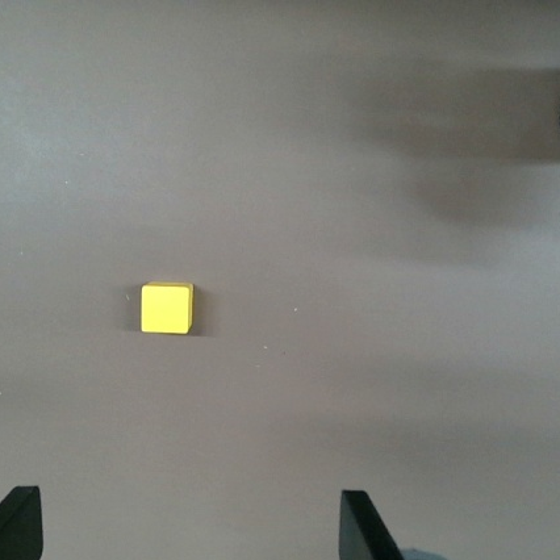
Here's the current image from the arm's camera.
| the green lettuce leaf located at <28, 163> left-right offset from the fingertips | Not in the image. |
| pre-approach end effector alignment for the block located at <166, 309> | Left: 5.1 centimeters, up: 2.5 centimeters. |
